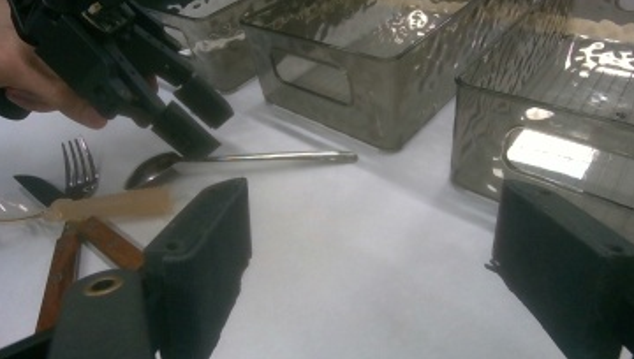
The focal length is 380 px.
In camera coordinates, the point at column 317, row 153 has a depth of 11.4 in.
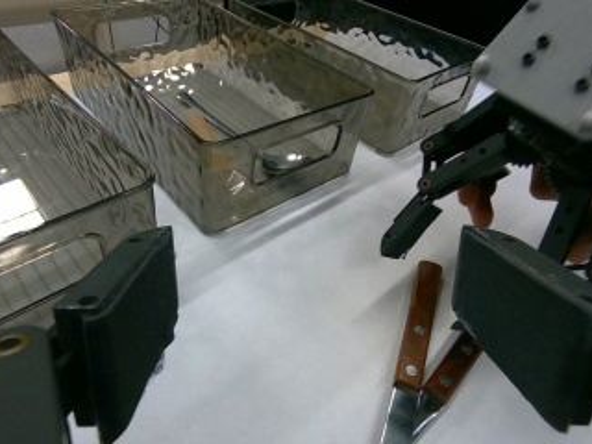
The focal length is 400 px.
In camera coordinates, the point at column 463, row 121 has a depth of 8.6 in.
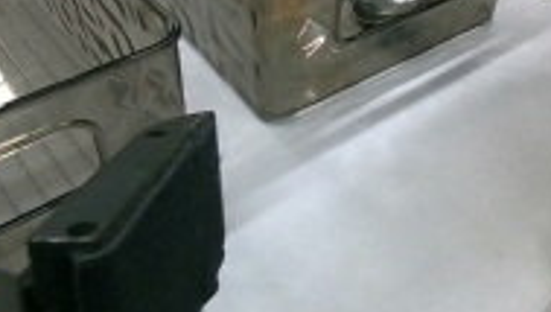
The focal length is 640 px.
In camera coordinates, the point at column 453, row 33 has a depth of 12.5 in.
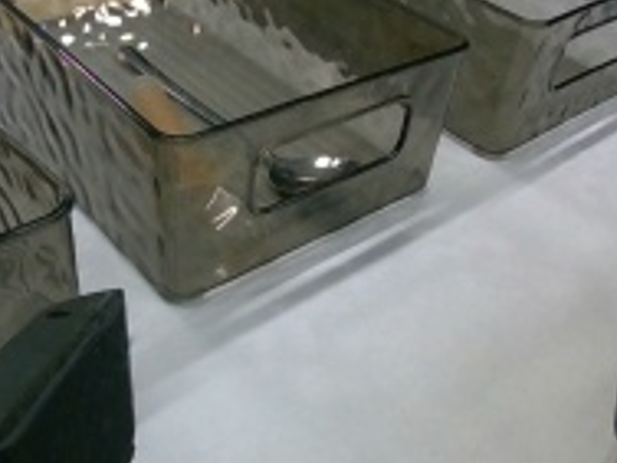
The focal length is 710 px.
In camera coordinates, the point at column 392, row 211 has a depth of 13.4 in.
